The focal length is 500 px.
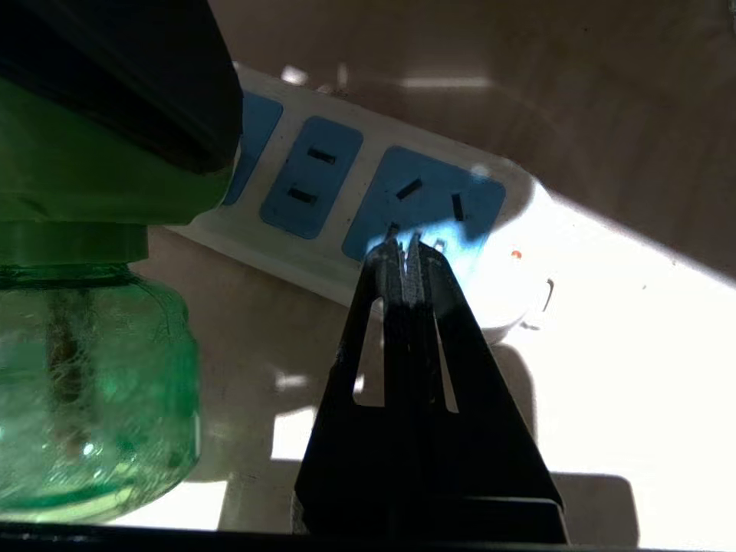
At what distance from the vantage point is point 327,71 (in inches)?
6.12

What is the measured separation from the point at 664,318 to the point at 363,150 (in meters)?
0.091

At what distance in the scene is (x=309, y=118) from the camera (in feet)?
0.468

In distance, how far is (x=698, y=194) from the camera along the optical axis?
13.4 cm

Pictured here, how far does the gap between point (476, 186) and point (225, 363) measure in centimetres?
8.5

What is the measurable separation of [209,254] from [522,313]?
90mm

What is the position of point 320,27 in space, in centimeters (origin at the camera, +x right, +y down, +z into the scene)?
(-1.6, -8.1, 16.0)

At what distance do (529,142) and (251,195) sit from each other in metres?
0.081

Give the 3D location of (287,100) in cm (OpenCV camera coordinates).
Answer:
(-2.4, -5.2, 14.6)

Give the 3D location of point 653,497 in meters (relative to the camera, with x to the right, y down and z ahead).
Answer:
(0.069, 0.054, 0.118)

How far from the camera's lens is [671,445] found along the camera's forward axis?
120 millimetres

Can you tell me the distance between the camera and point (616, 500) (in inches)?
4.72

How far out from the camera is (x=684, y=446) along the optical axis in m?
0.120

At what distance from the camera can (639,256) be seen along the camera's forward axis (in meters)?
0.131

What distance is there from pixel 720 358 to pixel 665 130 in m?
0.064

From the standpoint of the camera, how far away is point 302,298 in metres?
0.140

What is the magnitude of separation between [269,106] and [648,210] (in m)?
0.111

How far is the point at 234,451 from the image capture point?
0.133 m
